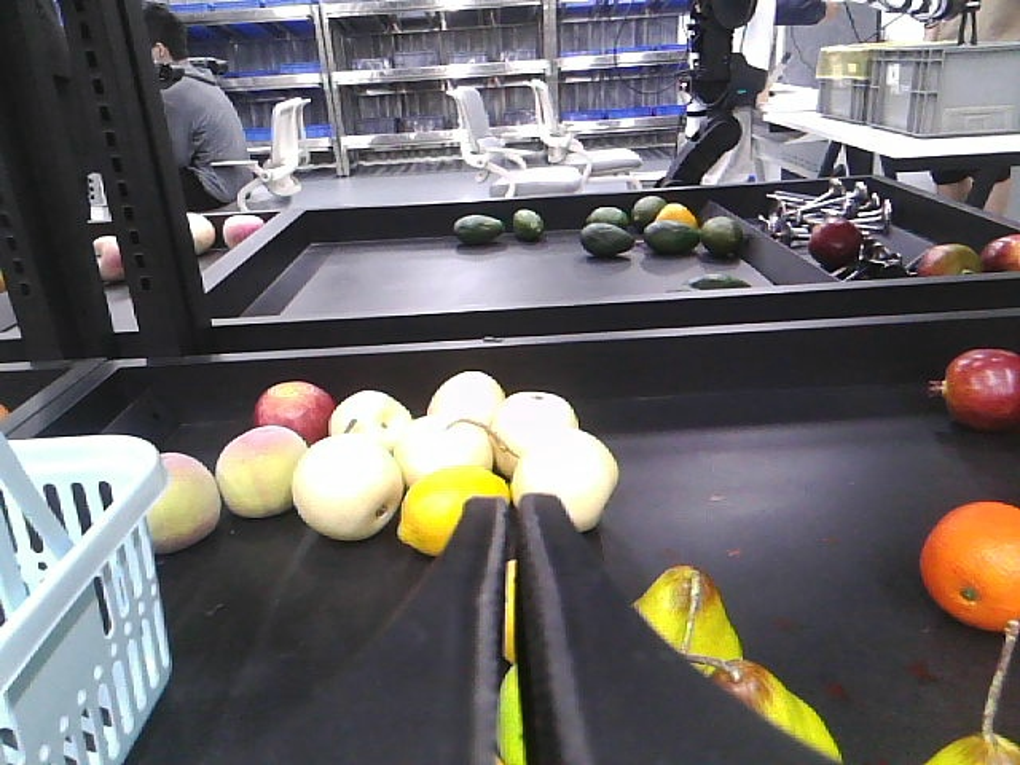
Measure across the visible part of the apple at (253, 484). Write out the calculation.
Real size ≈ 7.9 cm
Opposite edges: (245, 517), (269, 426)
Apparent size = √((269 - 245)² + (517 - 426)²) = 94 px
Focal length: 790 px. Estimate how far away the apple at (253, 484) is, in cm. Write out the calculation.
Depth = focal length × real size / apparent size = 790 × 7.9 / 94 = 66.4 cm
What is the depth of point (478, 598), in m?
0.086
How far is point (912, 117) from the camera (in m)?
2.032
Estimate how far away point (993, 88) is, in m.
1.920
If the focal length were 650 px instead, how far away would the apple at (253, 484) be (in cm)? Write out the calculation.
Depth = focal length × real size / apparent size = 650 × 7.9 / 94 = 54.6 cm
